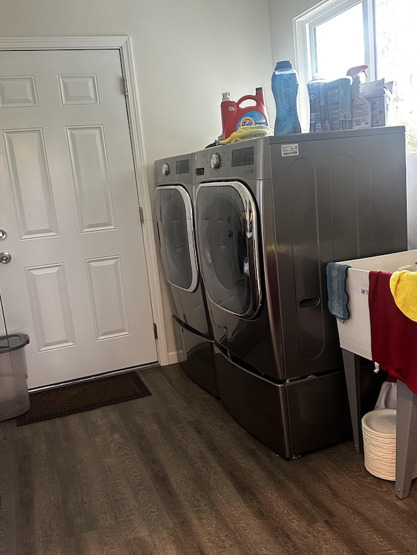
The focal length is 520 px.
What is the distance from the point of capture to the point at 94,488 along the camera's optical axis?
206 cm

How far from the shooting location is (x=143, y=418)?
2641mm

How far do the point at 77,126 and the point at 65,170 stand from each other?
258 mm

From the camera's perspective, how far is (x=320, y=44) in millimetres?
2932

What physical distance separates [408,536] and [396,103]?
1806 millimetres

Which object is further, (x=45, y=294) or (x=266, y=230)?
(x=45, y=294)

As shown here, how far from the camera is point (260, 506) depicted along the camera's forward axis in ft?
6.07

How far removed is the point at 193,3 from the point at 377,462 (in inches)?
104

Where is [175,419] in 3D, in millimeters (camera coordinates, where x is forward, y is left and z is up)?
(2590, 164, -709)

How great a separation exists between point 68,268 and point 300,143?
170 centimetres

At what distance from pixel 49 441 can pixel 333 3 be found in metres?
2.61

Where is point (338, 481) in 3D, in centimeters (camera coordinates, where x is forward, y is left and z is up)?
(194, -49, -76)

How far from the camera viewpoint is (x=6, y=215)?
2883 millimetres

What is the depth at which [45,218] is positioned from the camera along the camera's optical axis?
296 cm

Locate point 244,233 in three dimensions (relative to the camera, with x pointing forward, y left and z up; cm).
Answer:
(196, -13, 16)

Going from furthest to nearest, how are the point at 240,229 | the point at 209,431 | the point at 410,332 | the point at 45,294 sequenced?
the point at 45,294 → the point at 209,431 → the point at 240,229 → the point at 410,332

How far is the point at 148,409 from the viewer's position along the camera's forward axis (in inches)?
107

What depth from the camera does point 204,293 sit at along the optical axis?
2588 millimetres

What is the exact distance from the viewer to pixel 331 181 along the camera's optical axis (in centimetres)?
195

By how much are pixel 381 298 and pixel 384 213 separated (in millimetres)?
514

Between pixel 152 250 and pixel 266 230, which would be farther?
pixel 152 250

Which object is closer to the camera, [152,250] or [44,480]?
[44,480]

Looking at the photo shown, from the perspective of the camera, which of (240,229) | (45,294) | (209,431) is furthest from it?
(45,294)
